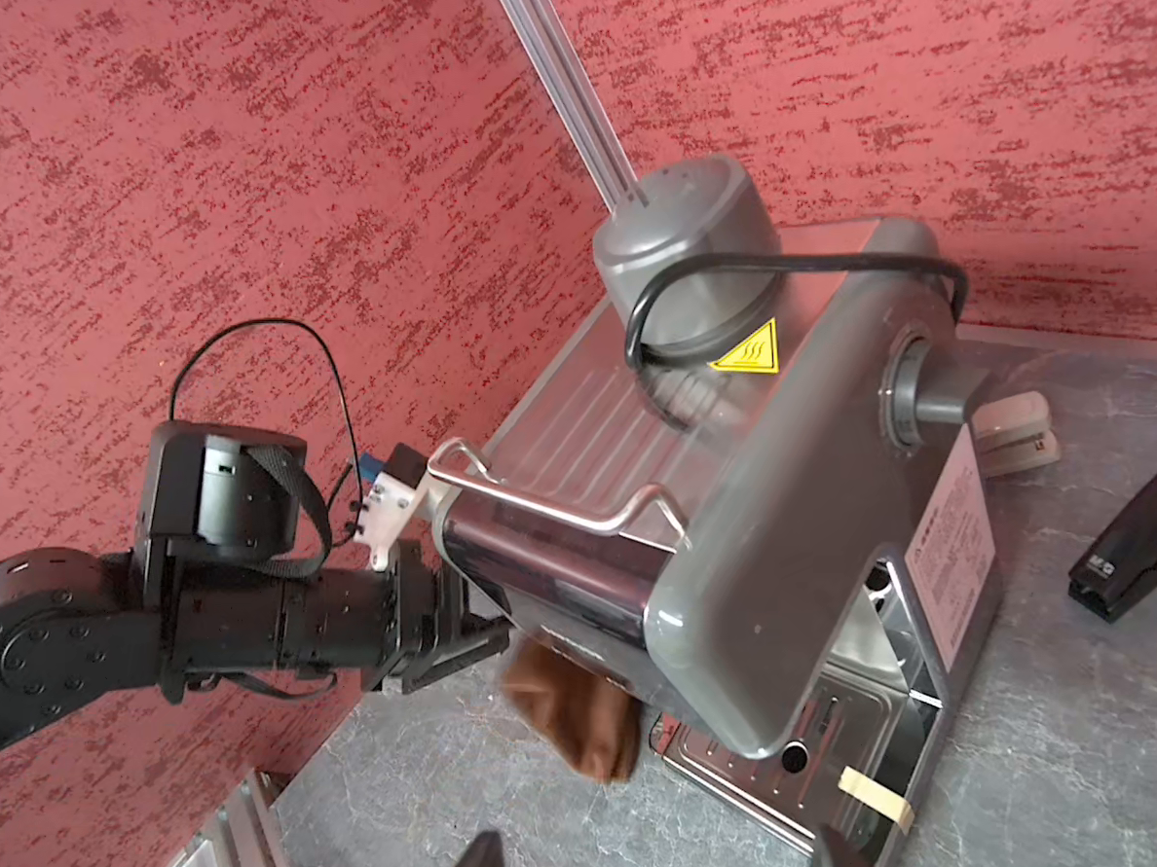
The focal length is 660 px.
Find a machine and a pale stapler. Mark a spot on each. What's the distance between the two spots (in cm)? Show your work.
Machine: at (775, 534), depth ≈ 22.8 cm
Pale stapler: at (1019, 435), depth ≈ 46.3 cm
Gap across the image ≈ 22.5 cm
Depth gap = 46.3 − 22.8 = 23.5 cm
Straight-line distance = √(gap across the image² + depth gap²) = √(22.5² + 23.5²) = 32.5 cm
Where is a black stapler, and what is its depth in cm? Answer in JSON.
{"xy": [1155, 539], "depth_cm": 37.9}
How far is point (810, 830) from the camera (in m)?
0.37
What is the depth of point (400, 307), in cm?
68.3
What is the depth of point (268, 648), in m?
0.35
